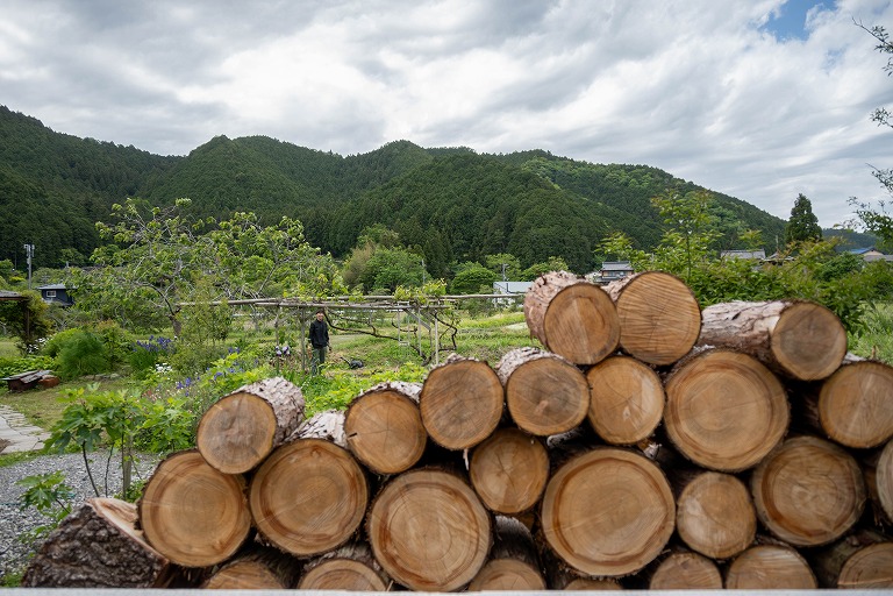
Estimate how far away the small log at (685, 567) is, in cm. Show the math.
Opposite edges: (648, 578), (721, 578)
Physical size ≈ 29.9 cm
Size in the image = 721 - 648 = 73 px
Focal length ≈ 540 px
Depth = focal length × physical size / size in the image = 540 × 29.9 / 73 = 221.2 cm
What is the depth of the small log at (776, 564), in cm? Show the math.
Opposite edges: (725, 577), (815, 577)
Physical size ≈ 37.1 cm
Size in the image = 815 - 725 = 90 px
Depth = focal length × physical size / size in the image = 540 × 37.1 / 90 = 222.6 cm
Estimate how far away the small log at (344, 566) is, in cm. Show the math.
Opposite edges: (297, 583), (392, 585)
Physical size ≈ 39.0 cm
Size in the image = √((392 - 297)² + (585 - 583)²) = 95 px
Depth = focal length × physical size / size in the image = 540 × 39.0 / 95 = 221.7 cm
